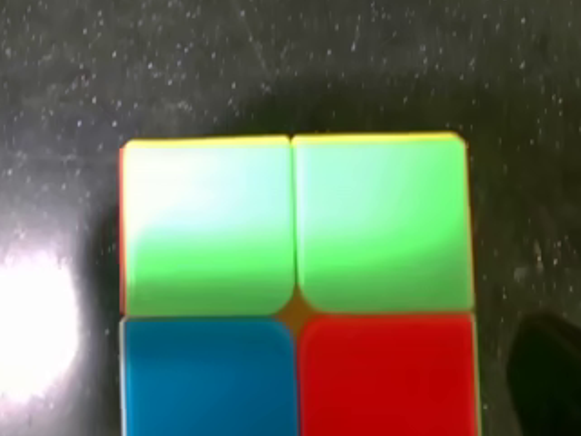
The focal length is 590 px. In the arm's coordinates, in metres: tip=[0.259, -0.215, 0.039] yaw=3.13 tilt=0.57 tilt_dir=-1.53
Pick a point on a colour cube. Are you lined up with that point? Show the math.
Colour cube: pixel (294, 290)
Going straight down, the gripper lands at: (234, 314)
Gap right in the image: about 0.009 m
Gap up in the image: about 0.008 m
Image right, in the arm's axes = (cos(yaw), sin(yaw)) = (cos(3.13), sin(3.13)) = (-1.000, 0.012)
Image up, in the arm's axes = (-sin(yaw), cos(yaw)) = (-0.012, -1.000)
Move = gap right * image right + gap up * image up = 0.009 * (-1.000, 0.012) + 0.008 * (-0.012, -1.000) = (-0.009, -0.008) m
Target = tip + move = (0.259, -0.215) + (-0.009, -0.008) = (0.250, -0.223) m
Distance to move = sqrt((-0.009)^2 + (-0.008)^2) = 0.012 m
Lined up (within 0.02 m)? 0.012 < 0.02, so yes
